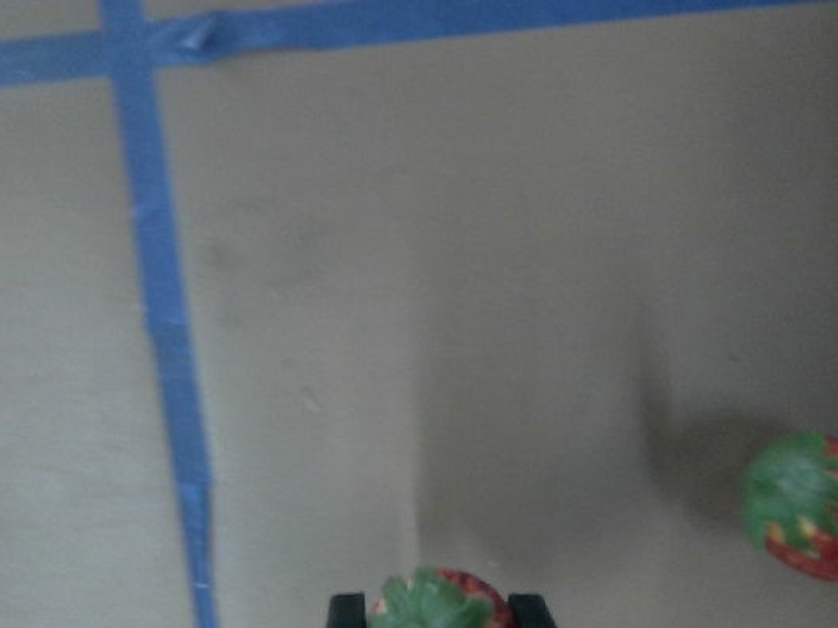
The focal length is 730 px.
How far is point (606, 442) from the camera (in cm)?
17.6
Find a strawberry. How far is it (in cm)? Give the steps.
Position in the image: (812, 486)
Opposite edges: (811, 433), (811, 575)
Size in the image = 575 − 433 = 142 px
Physical size ≈ 3.1 cm
Distance = focal length × physical size / size in the image = 730 × 3.1 / 142 = 15.9 cm
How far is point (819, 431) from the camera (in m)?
0.174
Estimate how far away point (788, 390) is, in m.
0.173
